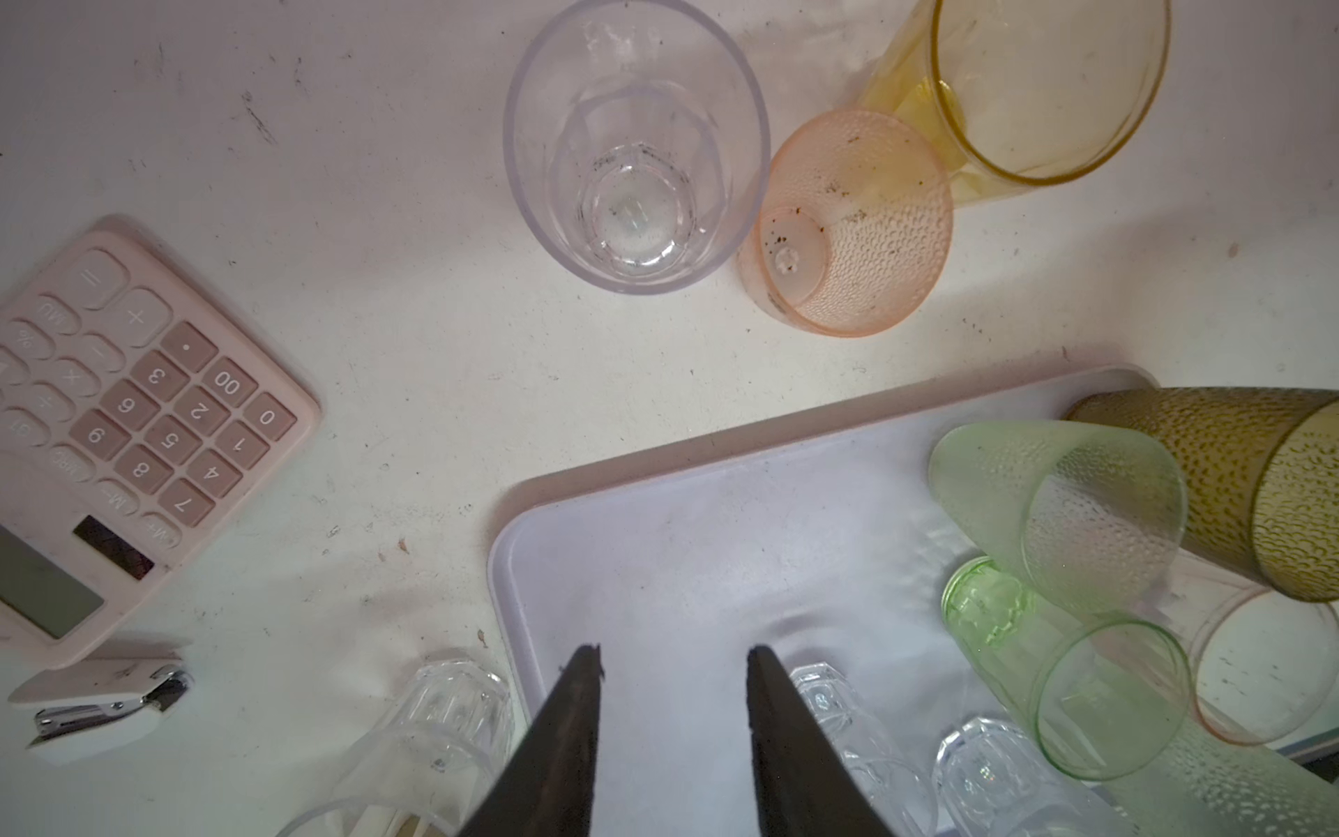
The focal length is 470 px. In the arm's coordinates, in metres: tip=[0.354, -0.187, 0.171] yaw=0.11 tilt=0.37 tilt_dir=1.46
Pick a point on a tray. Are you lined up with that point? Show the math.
Tray: pixel (689, 523)
Where the gripper would land: (642, 482)
Gap right in the image ~ 0.025 m
Gap up in the image ~ -0.023 m
Image right, in the arm's axes = (cos(yaw), sin(yaw)) = (cos(0.11), sin(0.11)) = (0.994, 0.110)
Image up, in the arm's axes = (-sin(yaw), cos(yaw)) = (-0.110, 0.994)
Move = gap right * image right + gap up * image up = 0.025 * (0.994, 0.110) + (-0.023) * (-0.110, 0.994) = (0.027, -0.020) m
Target = tip + move = (0.354, -0.187) + (0.027, -0.020) = (0.381, -0.207) m
Distance to move = sqrt(0.027**2 + (-0.020)**2) = 0.034 m
Lined up (within 0.02 m)? 0.034 >= 0.02, so no
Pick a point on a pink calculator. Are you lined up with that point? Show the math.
Pink calculator: pixel (144, 434)
Where the gripper would land: (642, 482)
Gap right in the image ~ -0.225 m
Gap up in the image ~ 0.029 m
Image right, in the arm's axes = (cos(yaw), sin(yaw)) = (cos(0.11), sin(0.11)) = (0.994, 0.110)
Image up, in the arm's axes = (-sin(yaw), cos(yaw)) = (-0.110, 0.994)
Move = gap right * image right + gap up * image up = -0.225 * (0.994, 0.110) + 0.029 * (-0.110, 0.994) = (-0.227, 0.004) m
Target = tip + move = (0.354, -0.187) + (-0.227, 0.004) = (0.127, -0.183) m
Distance to move = sqrt((-0.227)**2 + 0.004**2) = 0.227 m
Lined up (within 0.02 m)? 0.227 >= 0.02, so no
